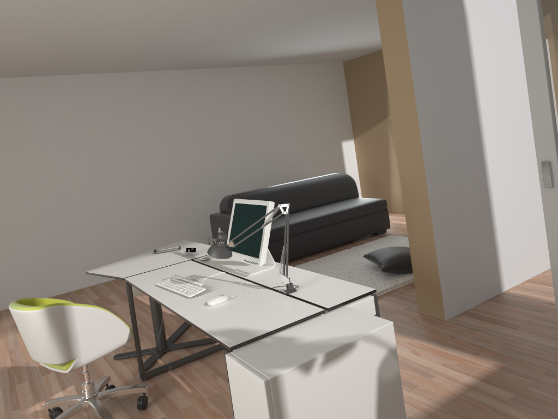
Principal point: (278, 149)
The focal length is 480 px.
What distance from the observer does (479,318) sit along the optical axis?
3.44 meters

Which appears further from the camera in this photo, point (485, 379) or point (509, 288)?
point (509, 288)

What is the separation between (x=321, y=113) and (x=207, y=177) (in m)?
2.32

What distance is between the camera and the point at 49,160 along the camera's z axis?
5.78 meters

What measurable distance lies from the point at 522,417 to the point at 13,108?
5.68m

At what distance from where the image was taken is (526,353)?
2874 mm

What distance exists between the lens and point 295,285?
2.55 meters

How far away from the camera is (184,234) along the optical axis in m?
6.63

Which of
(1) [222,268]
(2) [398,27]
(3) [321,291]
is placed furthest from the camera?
(2) [398,27]

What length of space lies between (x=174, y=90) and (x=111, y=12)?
9.79 ft

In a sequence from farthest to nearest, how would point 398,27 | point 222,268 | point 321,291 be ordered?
point 398,27, point 222,268, point 321,291

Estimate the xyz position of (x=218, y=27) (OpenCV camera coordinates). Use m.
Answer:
(-0.58, -1.19, 4.65)

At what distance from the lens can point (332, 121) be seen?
8.14 m

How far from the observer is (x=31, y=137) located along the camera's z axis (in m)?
5.69

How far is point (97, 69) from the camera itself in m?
5.83

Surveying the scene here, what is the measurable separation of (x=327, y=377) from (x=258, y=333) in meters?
0.36

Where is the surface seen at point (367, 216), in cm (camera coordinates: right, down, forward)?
(115, 87, 629)

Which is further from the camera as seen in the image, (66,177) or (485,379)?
(66,177)

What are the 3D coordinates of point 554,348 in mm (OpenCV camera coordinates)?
(1652, 1191, 2877)

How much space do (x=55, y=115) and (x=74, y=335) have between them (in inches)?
154

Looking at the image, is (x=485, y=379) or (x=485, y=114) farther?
(x=485, y=114)

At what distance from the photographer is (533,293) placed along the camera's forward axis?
374 cm

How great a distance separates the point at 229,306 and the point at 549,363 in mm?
1867
